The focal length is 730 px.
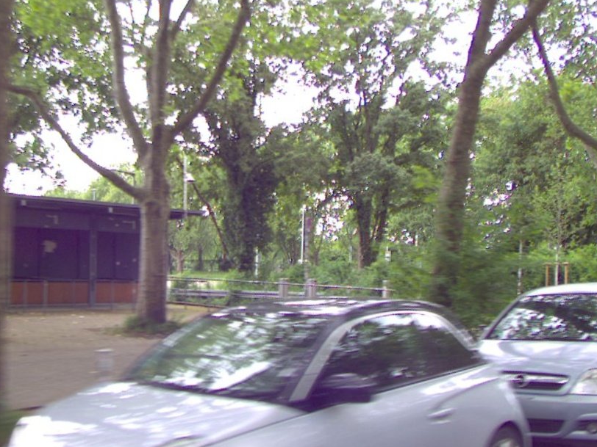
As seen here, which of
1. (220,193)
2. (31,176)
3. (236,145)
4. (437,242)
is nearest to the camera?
(437,242)

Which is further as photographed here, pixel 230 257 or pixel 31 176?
pixel 230 257

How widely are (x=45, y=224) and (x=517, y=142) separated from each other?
4200 centimetres

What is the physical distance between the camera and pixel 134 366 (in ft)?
15.2

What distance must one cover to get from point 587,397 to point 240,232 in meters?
31.9

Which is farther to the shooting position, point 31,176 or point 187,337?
point 31,176

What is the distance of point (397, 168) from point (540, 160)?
20.6 metres

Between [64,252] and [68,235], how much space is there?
0.55 metres

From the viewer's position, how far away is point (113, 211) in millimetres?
24305

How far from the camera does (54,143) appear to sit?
36.1 m

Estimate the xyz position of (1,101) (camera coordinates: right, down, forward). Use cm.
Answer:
(-237, -95, 560)

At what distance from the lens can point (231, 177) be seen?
1486 inches

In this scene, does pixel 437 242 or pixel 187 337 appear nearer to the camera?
pixel 187 337

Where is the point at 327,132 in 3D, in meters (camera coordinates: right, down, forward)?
(1.25, -4.18, 36.27)

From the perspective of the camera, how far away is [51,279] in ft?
75.0

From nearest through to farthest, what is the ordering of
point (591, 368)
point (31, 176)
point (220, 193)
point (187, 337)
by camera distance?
1. point (187, 337)
2. point (591, 368)
3. point (31, 176)
4. point (220, 193)

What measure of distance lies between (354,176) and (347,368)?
99.9 feet

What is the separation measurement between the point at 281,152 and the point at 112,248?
1341 centimetres

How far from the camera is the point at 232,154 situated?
124 ft

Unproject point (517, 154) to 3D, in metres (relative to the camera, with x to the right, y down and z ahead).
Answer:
(14.54, -4.44, 53.62)

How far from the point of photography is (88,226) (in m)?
22.4

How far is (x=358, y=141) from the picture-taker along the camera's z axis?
3915cm

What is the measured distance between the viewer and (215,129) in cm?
3775
